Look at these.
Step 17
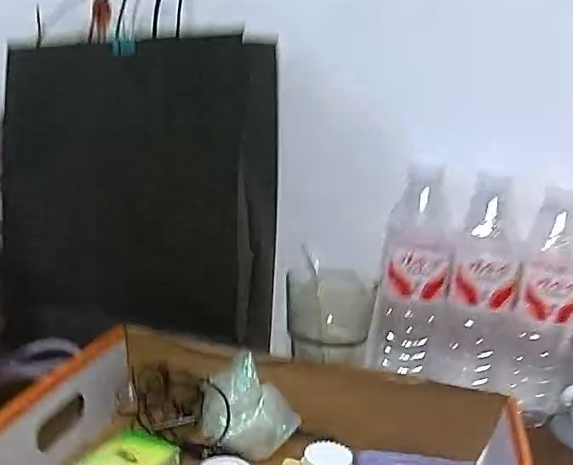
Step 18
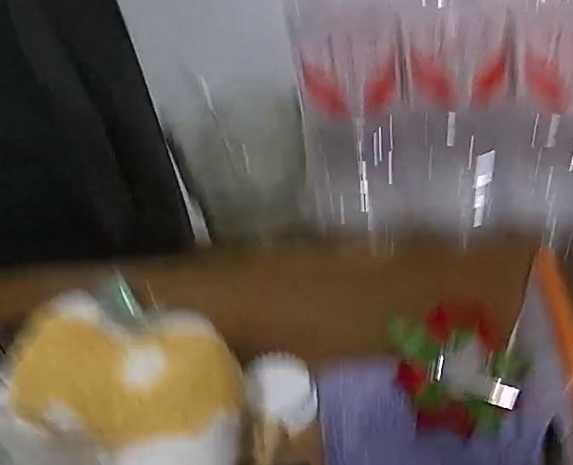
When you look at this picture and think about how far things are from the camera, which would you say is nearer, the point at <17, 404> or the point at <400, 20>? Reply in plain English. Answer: Of the point at <17, 404> and the point at <400, 20>, the shallower in depth is the point at <17, 404>.
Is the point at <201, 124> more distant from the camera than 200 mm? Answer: Yes.
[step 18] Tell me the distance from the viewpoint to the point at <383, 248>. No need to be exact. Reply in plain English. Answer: The distance from the camera to the point at <383, 248> is 303 mm.
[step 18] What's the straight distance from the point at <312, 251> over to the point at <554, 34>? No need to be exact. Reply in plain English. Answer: In the real scene, the point at <312, 251> and the point at <554, 34> are separated by 181 mm, point to point.
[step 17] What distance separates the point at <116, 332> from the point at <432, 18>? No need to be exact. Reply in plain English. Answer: The direct distance between the point at <116, 332> and the point at <432, 18> works out to 399 mm.
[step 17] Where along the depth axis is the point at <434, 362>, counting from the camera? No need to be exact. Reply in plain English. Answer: The distance between the lens and the point at <434, 362> is 579 mm.
